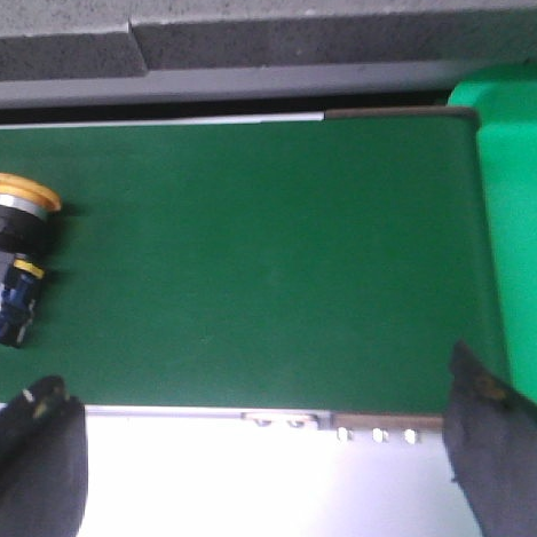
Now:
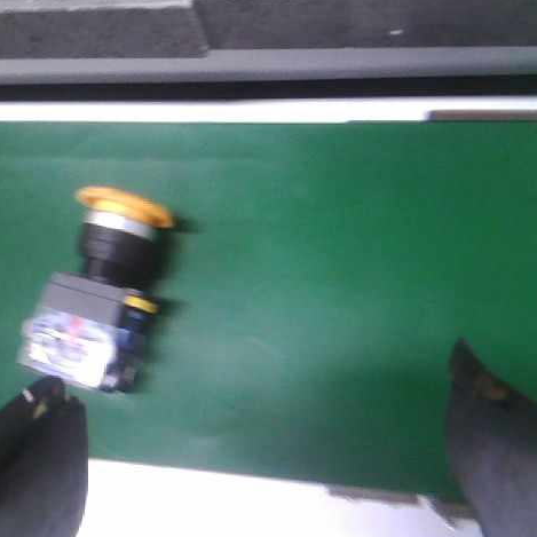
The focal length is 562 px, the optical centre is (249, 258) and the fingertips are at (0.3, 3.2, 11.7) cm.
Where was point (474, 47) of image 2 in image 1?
[365, 64]
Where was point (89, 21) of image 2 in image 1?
[45, 45]
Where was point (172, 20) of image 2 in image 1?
[114, 43]
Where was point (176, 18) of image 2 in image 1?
[118, 42]
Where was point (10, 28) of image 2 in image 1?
out of view
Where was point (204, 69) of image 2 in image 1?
[145, 89]
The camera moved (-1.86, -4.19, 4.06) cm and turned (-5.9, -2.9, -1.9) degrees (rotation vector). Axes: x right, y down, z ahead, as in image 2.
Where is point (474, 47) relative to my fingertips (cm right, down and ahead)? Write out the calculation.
In image 1: (365, 64)
Lens distortion: small
Corrected for the turn = (365, 64) rotated by (5.9, 2.9, 1.9) degrees = (408, -2)
Shift in x = 408 − 474 = -66 px
Pixels from centre = 408 − 249 = 159 px
Depth = (focal length × move right − pixels from centre × move ahead) ÷ shift = (562 × (-1.86) − 159 × 4.06) ÷ (-66) = (-1045.32 − 645.54) ÷ (-66) = -1690.86 ÷ (-66) = 25.6 cm
Right of the camera ≈ 10.1 cm
Down from the camera ≈ -9.5 cm
Offset = (right, down, depth) − fingertips = (10.1, -9.5, 25.6) − (0.3, 3.2, 11.7) = (9.8, -12.7, 13.9) cm
Between the fingers? no
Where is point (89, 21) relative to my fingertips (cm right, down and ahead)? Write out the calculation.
In image 1: (45, 45)
Lens distortion: small
Corrected for the turn = (45, 45) rotated by (5.9, 2.9, 1.9) degrees = (76, -26)
Shift in y = -26 − 21 = -47 px
Pixels from centre = -26 − 258 = -284 px
Depth = (focal length × move down − pixels from centre × move ahead) ÷ shift = (562 × (-4.19) − (-284) × 4.06) ÷ (-47) = (-2354.78 − (-1153.04)) ÷ (-47) = -1201.74 ÷ (-47) = 25.6 cm
Right of the camera ≈ -7.2 cm
Down from the camera ≈ -10.6 cm
Offset = (right, down, depth) − fingertips = (-7.2, -10.6, 25.6) − (0.3, 3.2, 11.7) = (-7.5, -13.8, 13.9) cm
Between the fingers? no
